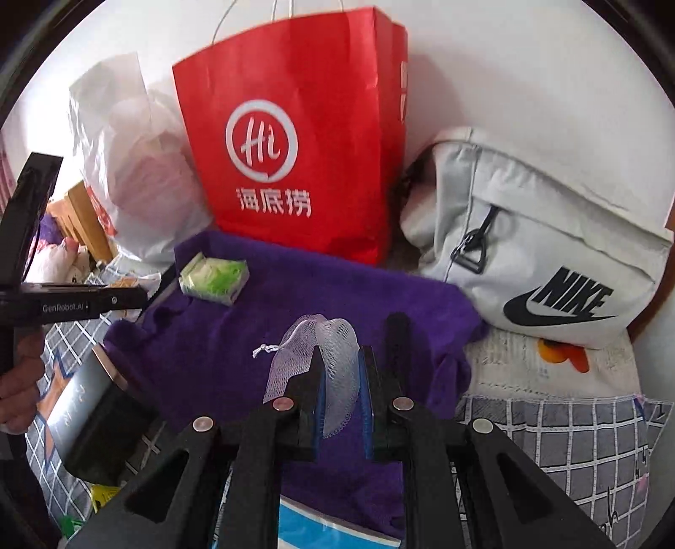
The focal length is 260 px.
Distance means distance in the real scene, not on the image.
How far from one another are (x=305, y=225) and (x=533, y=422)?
0.29 meters

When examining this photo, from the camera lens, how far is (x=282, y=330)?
0.798 ft

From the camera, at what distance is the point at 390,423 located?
0.07 m

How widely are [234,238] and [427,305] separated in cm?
23.7

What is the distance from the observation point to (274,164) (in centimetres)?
21.9

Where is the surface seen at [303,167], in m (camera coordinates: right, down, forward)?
(-0.035, -0.107, 0.214)

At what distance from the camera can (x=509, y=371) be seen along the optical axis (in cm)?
20.1

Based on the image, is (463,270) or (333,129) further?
(463,270)

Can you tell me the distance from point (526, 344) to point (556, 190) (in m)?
0.16

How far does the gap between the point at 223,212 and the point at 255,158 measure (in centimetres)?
10.4

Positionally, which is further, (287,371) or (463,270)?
(463,270)

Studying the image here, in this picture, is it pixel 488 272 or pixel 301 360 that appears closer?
pixel 301 360

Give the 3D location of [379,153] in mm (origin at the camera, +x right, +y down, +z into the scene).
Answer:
(30, -109, 190)

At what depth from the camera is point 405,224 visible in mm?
248

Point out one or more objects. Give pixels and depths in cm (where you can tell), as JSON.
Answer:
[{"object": "white mesh drawstring pouch", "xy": [333, 351]}, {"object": "red paper bag", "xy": [295, 148], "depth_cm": 20.2}, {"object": "grey Nike backpack", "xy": [540, 254], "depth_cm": 17.1}, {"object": "tissue pack", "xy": [215, 277], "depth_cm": 26.4}, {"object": "dark box", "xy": [97, 418]}, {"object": "purple towel", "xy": [295, 296], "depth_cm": 27.3}]

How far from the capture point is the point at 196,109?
19.4 centimetres

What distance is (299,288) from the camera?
0.913ft

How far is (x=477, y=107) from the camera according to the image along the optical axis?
21.4 centimetres
